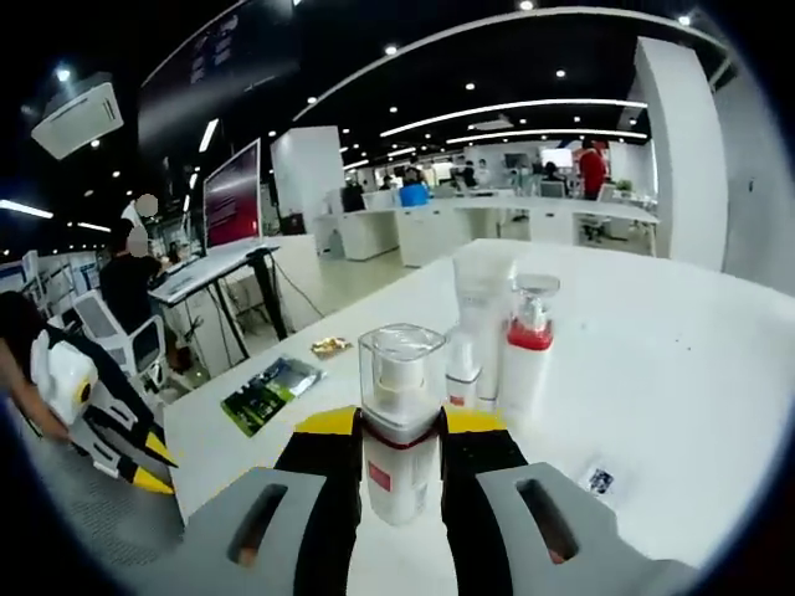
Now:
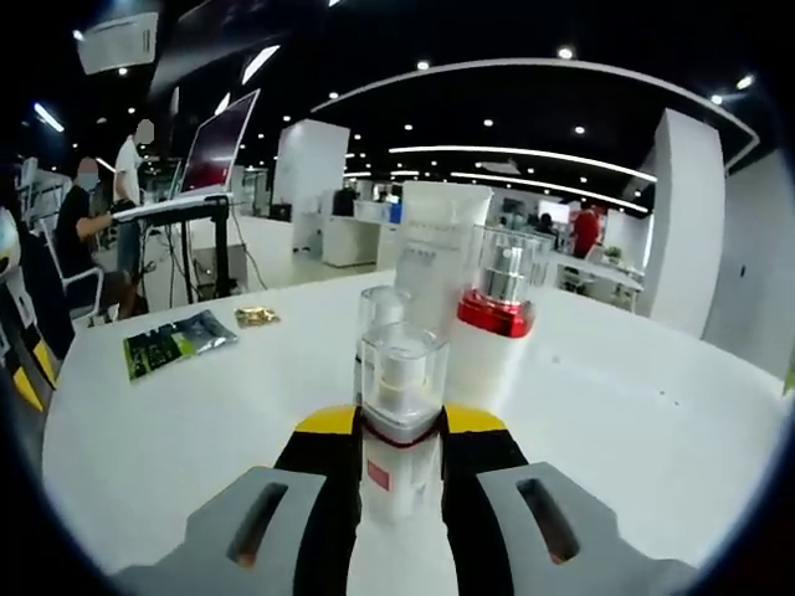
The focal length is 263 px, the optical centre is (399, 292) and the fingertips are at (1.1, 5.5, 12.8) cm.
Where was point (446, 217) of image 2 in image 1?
[489, 274]
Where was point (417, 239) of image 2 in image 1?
[471, 290]
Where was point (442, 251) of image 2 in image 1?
[490, 297]
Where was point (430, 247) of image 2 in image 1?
[481, 295]
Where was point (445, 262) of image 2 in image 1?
[492, 305]
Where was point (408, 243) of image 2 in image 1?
[464, 295]
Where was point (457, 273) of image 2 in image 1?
[502, 312]
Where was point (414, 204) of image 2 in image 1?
[465, 268]
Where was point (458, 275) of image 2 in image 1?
[503, 313]
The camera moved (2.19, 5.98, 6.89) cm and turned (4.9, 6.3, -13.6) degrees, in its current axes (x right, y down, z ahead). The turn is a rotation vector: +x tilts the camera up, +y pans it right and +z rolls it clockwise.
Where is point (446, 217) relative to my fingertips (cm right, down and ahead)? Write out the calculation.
Same point in image 1: (489, 274)
Lens distortion: small
With the camera's turn undone = (489, 274) rotated by (-4.9, -6.3, 13.6) degrees = (457, 314)
Parallax in y = 314 - 217 = 97 px
Pixels from centre = 314 - 292 = 22 px
Depth = (focal length * move down - pixels from centre * move ahead) / parallax = (263 * 5.98 - 22 * 6.89) / 97 = (1572.74 - 151.58) / 97 = 1421.16 / 97 = 14.7 cm
Right of the camera ~ 2.7 cm
Down from the camera ~ -4.3 cm
Offset = (right, down, depth) - fingertips = (2.7, -4.3, 14.7) - (1.1, 5.5, 12.8) = (1.6, -9.8, 1.9) cm
Would closing now pinch that exact spot? no
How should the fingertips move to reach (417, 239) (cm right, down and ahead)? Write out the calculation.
Same point in image 1: (471, 290)
Lens distortion: small
With the camera's turn undone = (471, 290) rotated by (-4.9, -6.3, 13.6) degrees = (437, 325)
Parallax in y = 325 - 239 = 86 px
Pixels from centre = 325 - 292 = 33 px
Depth = (focal length * move down - pixels from centre * move ahead) / parallax = (263 * 5.98 - 33 * 6.89) / 86 = (1572.74 - 227.37) / 86 = 1345.37 / 86 = 15.6 cm
Right of the camera ~ 1.1 cm
Down from the camera ~ -3.3 cm
Offset = (right, down, depth) - fingertips = (1.1, -3.3, 15.6) - (1.1, 5.5, 12.8) = (0.0, -8.8, 2.8) cm
Would closing now pinch that exact spot? no
